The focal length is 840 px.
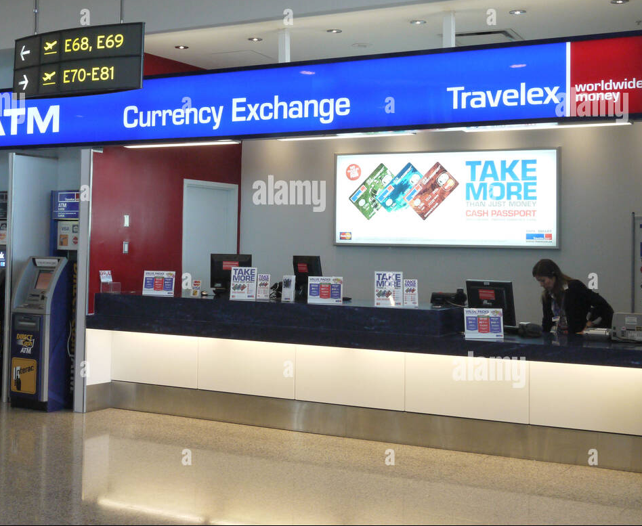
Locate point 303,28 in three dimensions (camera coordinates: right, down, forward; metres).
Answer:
(-0.14, -1.91, 6.73)

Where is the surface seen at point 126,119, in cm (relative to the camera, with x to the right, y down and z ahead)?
(-158, -116, 667)

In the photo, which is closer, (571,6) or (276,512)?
(276,512)

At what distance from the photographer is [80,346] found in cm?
721

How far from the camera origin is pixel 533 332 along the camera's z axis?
598 centimetres

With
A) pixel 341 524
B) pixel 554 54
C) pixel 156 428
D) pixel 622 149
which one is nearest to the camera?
pixel 341 524

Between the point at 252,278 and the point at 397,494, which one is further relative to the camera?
the point at 252,278

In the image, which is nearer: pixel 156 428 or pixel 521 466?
pixel 521 466

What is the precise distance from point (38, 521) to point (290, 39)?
4559 millimetres

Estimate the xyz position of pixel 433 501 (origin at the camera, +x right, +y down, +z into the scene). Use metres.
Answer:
(0.63, 1.33, 4.77)

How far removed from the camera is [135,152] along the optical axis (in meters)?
7.63

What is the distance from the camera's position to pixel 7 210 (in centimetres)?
757

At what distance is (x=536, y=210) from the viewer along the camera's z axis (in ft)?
26.8

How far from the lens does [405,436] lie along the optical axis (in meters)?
6.23

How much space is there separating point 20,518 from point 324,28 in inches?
171

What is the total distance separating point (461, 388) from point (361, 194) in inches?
137

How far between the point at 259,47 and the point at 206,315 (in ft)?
8.23

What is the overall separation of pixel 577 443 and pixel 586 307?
1072 mm

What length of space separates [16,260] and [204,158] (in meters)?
2.29

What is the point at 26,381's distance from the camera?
7226 millimetres

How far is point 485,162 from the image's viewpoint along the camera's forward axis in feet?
27.6

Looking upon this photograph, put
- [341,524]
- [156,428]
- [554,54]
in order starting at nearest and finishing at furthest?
[341,524] < [554,54] < [156,428]

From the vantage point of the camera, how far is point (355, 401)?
642 centimetres
